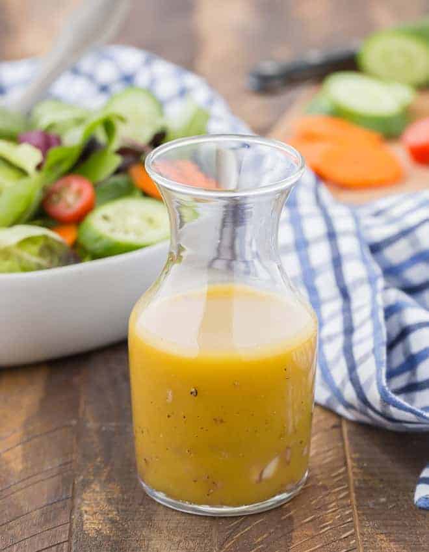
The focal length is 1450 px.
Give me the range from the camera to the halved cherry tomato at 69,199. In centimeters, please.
~63.7cm.
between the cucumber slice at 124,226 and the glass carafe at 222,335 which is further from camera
The cucumber slice.
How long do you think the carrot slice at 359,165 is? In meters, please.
~0.047m.
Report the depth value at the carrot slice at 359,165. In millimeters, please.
~817mm.
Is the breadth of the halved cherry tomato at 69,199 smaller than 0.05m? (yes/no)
Yes.
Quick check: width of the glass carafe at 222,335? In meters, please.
~0.066m.
